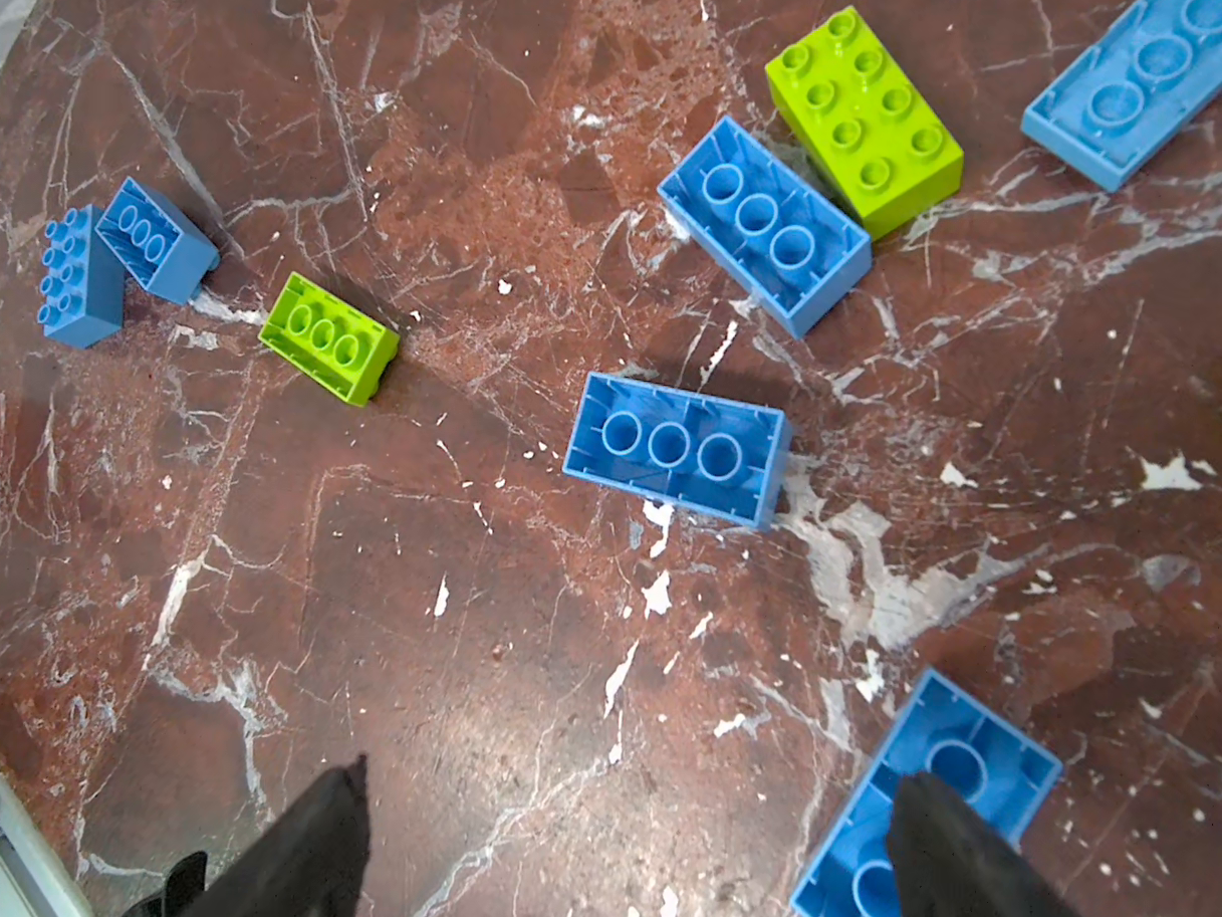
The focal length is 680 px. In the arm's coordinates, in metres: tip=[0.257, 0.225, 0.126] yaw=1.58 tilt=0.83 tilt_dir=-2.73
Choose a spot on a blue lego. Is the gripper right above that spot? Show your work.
Blue lego: at (1209, 17)
Spot straight below the gripper: (768, 708)
Error right in the picture ≈ 0.134 m
Error up in the picture ≈ 0.170 m
Picture right, in the arm's axes = (cos(yaw), sin(yaw)) = (cos(1.58), sin(1.58)) = (-0.009, 1.000)
Picture up, in the arm's axes = (-sin(yaw), cos(yaw)) = (-1.000, -0.009)
Move = error right × picture right + error up × picture up = 0.134 × (-0.009, 1.000) + 0.170 × (-1.000, -0.009) = (-0.171, 0.132) m
Target = tip + move = (0.257, 0.225) + (-0.171, 0.132) = (0.086, 0.357) m
Length of the move = √((-0.171)² + 0.132²) = 0.216 m
Lined up (within 0.02 m)? 0.216 ≥ 0.02, so no
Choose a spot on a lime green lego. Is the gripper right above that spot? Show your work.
Lime green lego: at (854, 109)
Spot straight below the gripper: (768, 708)
Error right in the picture ≈ 0.042 m
Error up in the picture ≈ 0.165 m
Picture right, in the arm's axes = (cos(yaw), sin(yaw)) = (cos(1.58), sin(1.58)) = (-0.009, 1.000)
Picture up, in the arm's axes = (-sin(yaw), cos(yaw)) = (-1.000, -0.009)
Move = error right × picture right + error up × picture up = 0.042 × (-0.009, 1.000) + 0.165 × (-1.000, -0.009) = (-0.165, 0.041) m
Target = tip + move = (0.257, 0.225) + (-0.165, 0.041) = (0.092, 0.266) m
Length of the move = √((-0.165)² + 0.041²) = 0.170 m
Lined up (within 0.02 m)? 0.170 ≥ 0.02, so no
